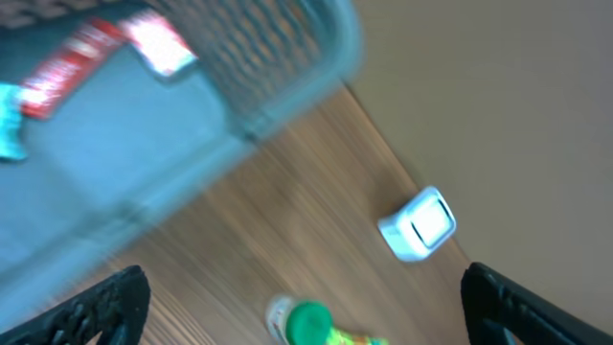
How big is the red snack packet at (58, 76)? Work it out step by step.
True size ≈ 15.5 cm
Opposite edges: (22, 112), (111, 24)
Size in the image = √((111 − 22)² + (112 − 24)²) = 125 px
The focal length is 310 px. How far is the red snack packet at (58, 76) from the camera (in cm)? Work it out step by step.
Depth = focal length × true size ÷ size in the image = 310 × 15.5 ÷ 125 = 38.4 cm
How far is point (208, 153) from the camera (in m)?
0.20
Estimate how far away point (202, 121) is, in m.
0.44
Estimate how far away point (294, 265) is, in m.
0.51
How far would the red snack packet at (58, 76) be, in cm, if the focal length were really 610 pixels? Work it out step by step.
Depth = focal length × true size ÷ size in the image = 610 × 15.5 ÷ 125 = 75.6 cm
